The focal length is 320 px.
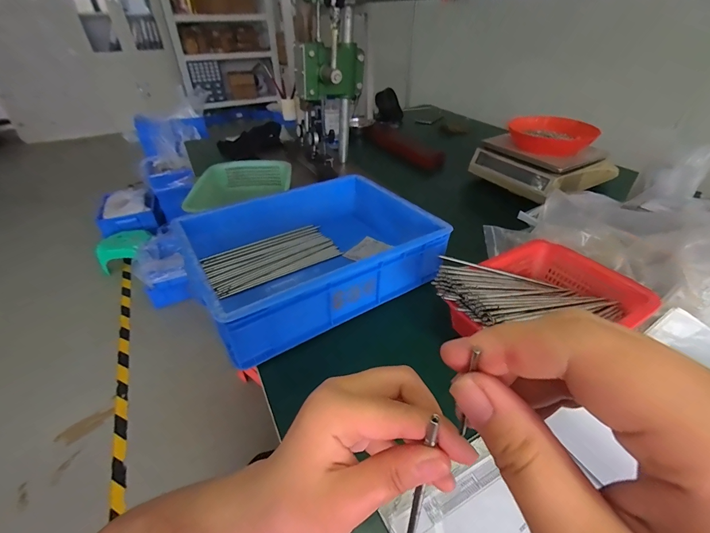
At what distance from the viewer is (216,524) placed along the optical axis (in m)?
0.17

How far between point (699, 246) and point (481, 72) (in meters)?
1.39

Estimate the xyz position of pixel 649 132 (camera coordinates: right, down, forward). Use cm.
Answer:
(114.9, -52.2, 125.8)

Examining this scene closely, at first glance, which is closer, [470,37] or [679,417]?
[679,417]

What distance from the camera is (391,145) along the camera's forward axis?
1.42 meters

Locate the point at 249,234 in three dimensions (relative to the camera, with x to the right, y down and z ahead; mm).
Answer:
(-214, -64, 653)

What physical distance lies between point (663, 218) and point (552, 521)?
0.58 metres

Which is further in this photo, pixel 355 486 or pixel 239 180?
pixel 239 180

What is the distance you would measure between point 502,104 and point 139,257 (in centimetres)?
183.5

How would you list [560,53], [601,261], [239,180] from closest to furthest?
[601,261]
[239,180]
[560,53]

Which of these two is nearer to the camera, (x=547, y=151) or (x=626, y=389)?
(x=626, y=389)

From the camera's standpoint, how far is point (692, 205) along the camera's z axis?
54.3 centimetres

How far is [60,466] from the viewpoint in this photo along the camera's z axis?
920mm

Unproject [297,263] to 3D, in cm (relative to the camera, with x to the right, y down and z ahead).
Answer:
(-11.3, -0.6, 63.4)

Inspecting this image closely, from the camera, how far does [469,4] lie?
1.33 metres

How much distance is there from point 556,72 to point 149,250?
1.94m

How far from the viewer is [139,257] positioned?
56.59 inches

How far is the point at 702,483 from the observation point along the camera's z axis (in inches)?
2.62

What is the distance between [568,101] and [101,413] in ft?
7.13

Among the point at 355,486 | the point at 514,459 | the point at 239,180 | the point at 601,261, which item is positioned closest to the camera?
the point at 514,459

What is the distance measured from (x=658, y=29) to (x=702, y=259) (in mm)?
1226

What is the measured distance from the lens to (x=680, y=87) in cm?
116.0

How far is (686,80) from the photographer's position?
1.14m
